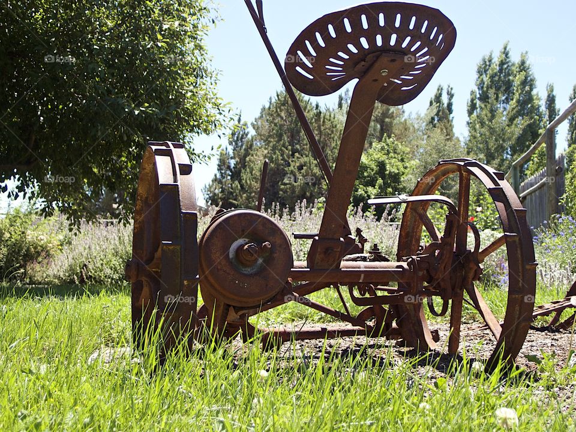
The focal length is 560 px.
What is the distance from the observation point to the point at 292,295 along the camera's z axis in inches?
117

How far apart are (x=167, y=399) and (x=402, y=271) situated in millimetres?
1812

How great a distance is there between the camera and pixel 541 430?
5.69 ft

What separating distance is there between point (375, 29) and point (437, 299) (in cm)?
357

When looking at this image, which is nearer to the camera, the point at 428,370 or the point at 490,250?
the point at 428,370

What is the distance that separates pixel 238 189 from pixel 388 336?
26.1 metres

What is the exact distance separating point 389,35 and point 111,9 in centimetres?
542

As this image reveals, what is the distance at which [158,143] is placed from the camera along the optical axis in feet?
9.15

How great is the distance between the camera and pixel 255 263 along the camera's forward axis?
284 cm

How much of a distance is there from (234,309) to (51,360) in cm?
97

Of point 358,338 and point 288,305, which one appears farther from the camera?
point 288,305

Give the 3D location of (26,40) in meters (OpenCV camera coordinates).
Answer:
(-3.14, -2.10, 6.68)

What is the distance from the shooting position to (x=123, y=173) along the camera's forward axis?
7582mm

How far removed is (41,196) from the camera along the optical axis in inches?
299

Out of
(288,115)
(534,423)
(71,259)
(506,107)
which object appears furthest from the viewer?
(506,107)

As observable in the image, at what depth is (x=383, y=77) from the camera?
298 centimetres

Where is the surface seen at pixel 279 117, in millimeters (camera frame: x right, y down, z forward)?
(-411, -4978, 28328)

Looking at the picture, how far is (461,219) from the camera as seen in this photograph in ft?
11.3

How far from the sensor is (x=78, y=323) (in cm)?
317

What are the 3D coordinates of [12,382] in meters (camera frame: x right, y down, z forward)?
(-0.91, 0.55, 1.84)

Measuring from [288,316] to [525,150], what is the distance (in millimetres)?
32103

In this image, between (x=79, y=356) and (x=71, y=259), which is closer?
(x=79, y=356)

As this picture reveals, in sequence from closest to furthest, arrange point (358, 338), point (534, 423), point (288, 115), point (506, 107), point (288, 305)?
1. point (534, 423)
2. point (358, 338)
3. point (288, 305)
4. point (288, 115)
5. point (506, 107)
